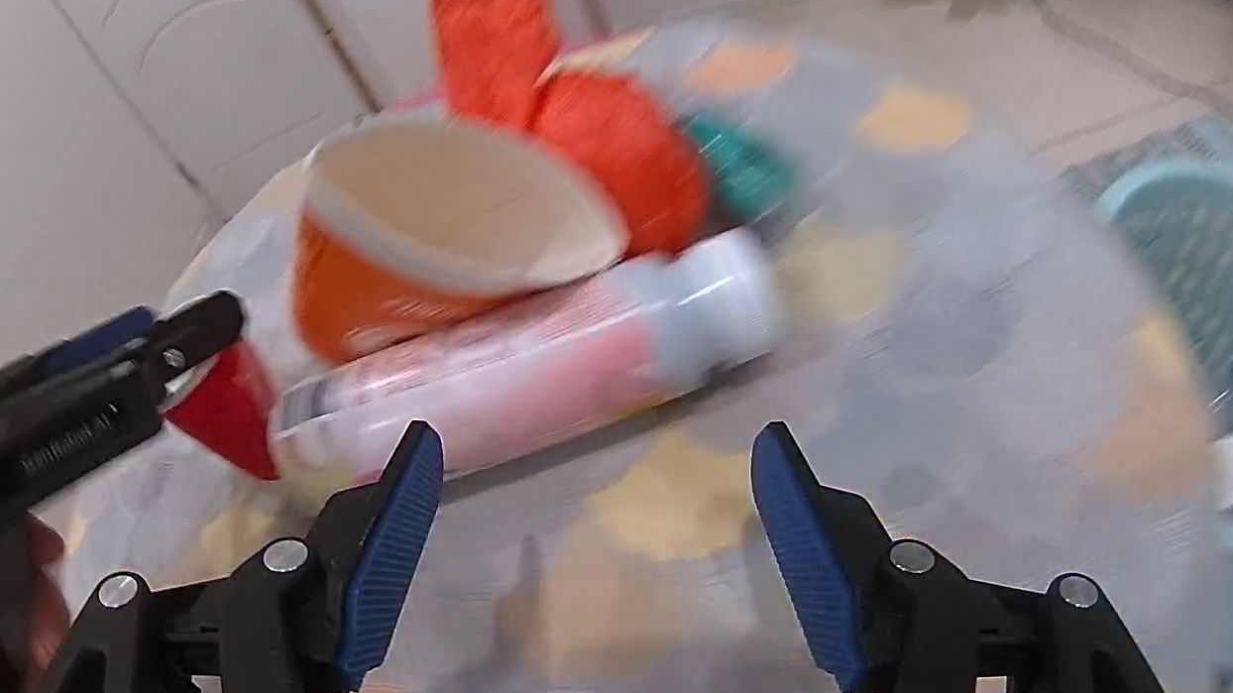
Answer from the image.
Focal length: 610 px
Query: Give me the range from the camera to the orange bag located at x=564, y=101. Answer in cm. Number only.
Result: 20.1
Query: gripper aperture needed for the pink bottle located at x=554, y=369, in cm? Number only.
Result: 4.5
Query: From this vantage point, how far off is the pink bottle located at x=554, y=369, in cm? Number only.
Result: 17.6
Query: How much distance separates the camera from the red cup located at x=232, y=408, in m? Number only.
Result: 0.189
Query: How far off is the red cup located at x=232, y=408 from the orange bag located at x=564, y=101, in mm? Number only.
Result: 162
